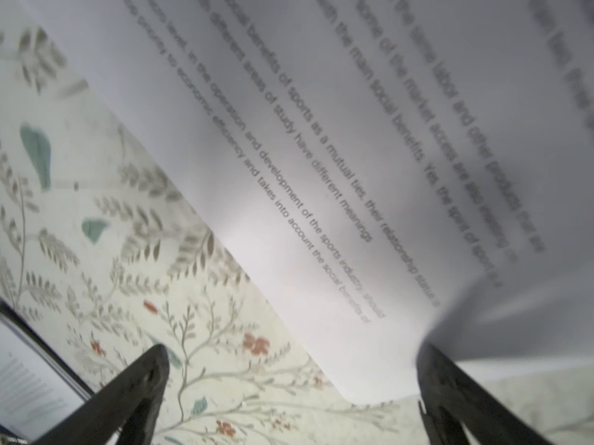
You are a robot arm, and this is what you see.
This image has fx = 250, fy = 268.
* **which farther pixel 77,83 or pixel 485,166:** Pixel 77,83
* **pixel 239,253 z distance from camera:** 10.3 centimetres
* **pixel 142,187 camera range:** 10.5 centimetres
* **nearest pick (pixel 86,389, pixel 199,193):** Pixel 199,193
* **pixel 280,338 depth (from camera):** 11.7 centimetres
